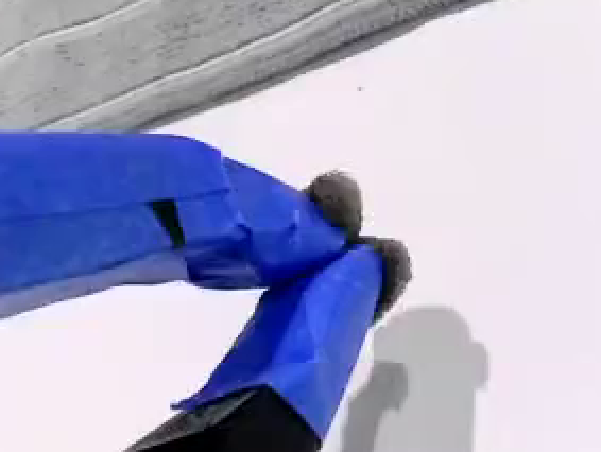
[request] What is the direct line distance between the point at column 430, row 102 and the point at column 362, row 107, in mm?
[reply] 17 mm
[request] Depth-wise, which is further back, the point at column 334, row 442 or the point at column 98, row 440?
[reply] That's the point at column 98, row 440.
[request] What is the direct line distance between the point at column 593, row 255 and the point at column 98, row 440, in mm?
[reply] ~113 mm
